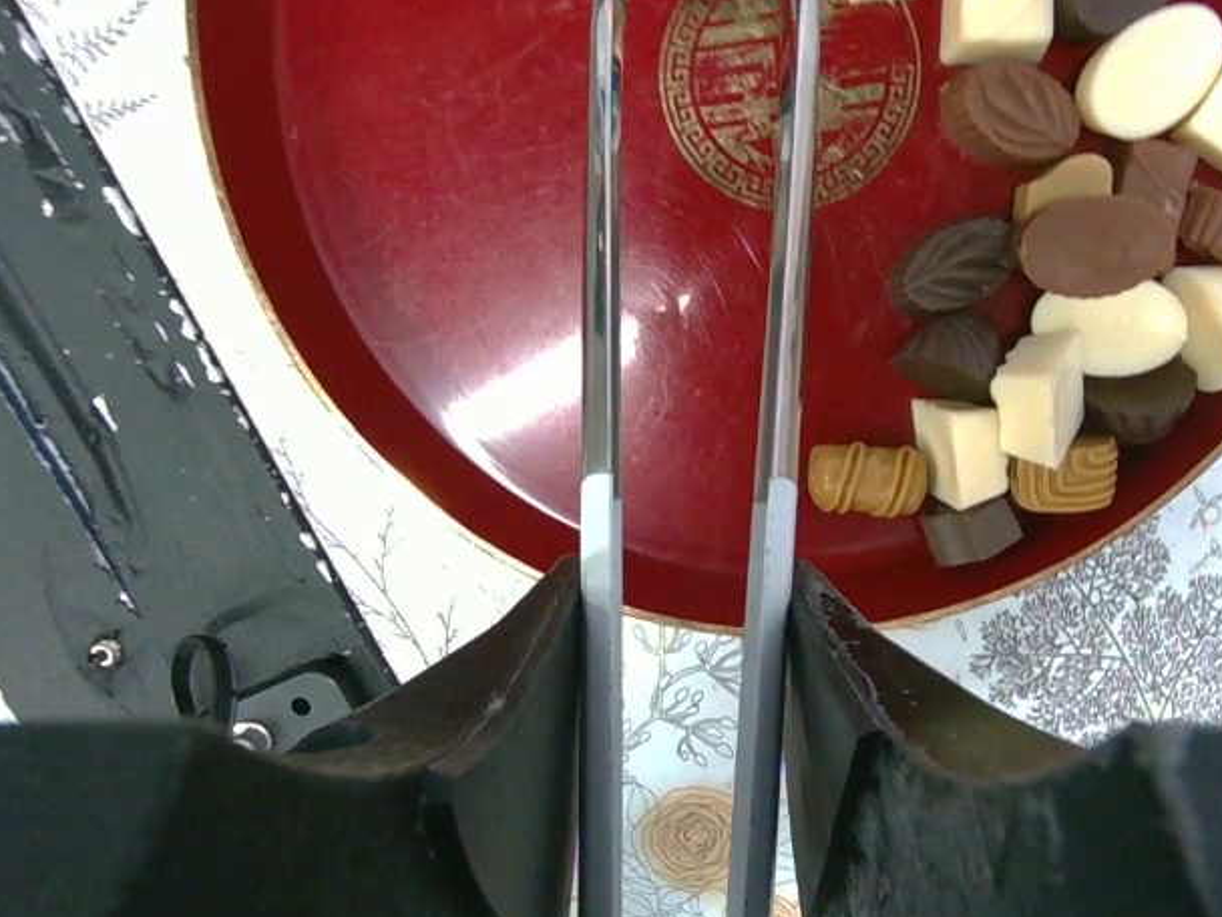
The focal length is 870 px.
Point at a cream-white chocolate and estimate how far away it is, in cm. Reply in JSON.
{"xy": [1148, 77], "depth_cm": 21.6}
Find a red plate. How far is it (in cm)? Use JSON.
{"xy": [396, 89], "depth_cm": 23.7}
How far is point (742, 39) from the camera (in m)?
0.231
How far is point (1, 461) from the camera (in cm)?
26.2
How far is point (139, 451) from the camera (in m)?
0.262
